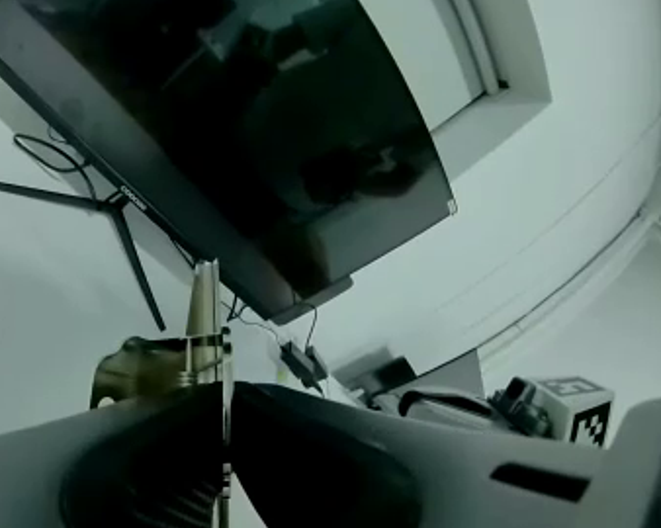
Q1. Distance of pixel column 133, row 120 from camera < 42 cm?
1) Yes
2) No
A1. 1

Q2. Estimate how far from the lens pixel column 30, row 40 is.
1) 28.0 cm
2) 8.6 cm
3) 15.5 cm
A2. 3

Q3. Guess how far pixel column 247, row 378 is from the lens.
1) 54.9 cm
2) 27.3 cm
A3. 1

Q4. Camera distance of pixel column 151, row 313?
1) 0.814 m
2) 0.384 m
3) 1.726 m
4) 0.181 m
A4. 2

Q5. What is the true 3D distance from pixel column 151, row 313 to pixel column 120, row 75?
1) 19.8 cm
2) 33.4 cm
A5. 2

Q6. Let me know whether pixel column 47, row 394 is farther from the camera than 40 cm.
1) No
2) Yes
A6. 1

